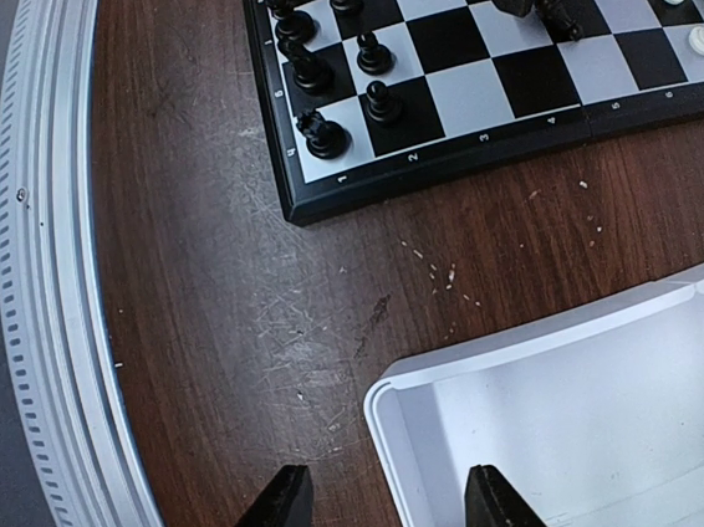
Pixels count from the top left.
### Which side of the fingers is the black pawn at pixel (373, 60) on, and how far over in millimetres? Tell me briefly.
For the black pawn at pixel (373, 60): 6 mm left.

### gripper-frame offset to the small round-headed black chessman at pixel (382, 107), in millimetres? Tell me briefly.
You'd move 2 mm left, 79 mm up and 121 mm forward.

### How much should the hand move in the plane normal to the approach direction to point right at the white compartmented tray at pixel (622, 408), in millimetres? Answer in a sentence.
It's 110 mm right and 42 mm down in the gripper's frame.

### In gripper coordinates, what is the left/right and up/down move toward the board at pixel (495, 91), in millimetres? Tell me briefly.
Go 48 mm right and 87 mm up.

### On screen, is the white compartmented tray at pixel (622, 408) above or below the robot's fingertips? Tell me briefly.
The white compartmented tray at pixel (622, 408) appears above the robot's fingertips in the picture.

